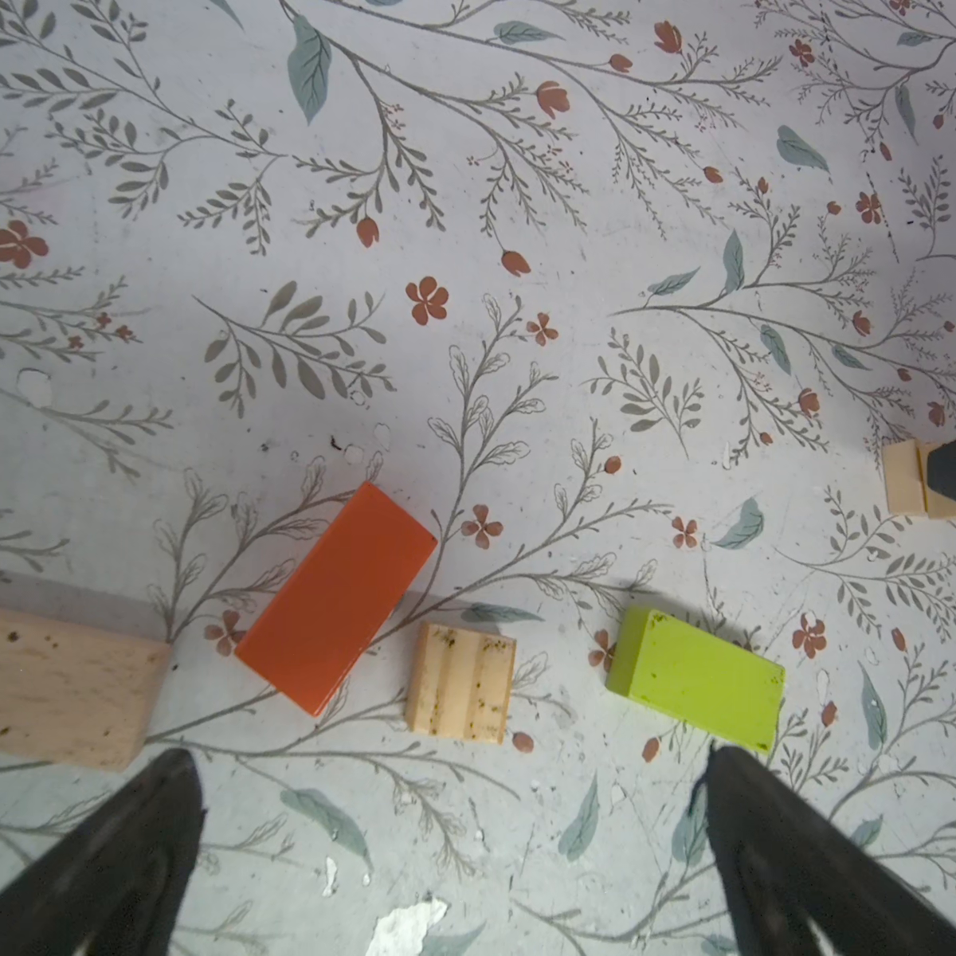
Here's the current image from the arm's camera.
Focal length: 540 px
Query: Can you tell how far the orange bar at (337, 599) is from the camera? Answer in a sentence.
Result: The camera is separated from the orange bar at (337, 599) by 16.0 cm.
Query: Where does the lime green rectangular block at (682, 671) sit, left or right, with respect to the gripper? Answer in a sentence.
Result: To reach the lime green rectangular block at (682, 671), the hand has to go right.
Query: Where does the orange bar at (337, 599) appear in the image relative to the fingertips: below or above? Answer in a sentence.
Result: The orange bar at (337, 599) appears above the fingertips in the image.
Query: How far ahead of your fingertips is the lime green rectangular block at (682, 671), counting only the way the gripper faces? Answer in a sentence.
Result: The axial distance from the jaws to the lime green rectangular block at (682, 671) is 7.5 cm.
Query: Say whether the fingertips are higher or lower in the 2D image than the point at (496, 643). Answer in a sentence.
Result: In the 2D image, the fingertips appear lower than the point at (496, 643).
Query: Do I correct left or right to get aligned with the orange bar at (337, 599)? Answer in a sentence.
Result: Measured against the claw, the orange bar at (337, 599) lies left.
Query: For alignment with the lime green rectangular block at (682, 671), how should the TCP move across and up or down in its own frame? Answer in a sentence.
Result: In the end effector's frame, pointing the fingers straight at the lime green rectangular block at (682, 671) calls for a shift of 7.8 cm to the right and 5.4 cm down.
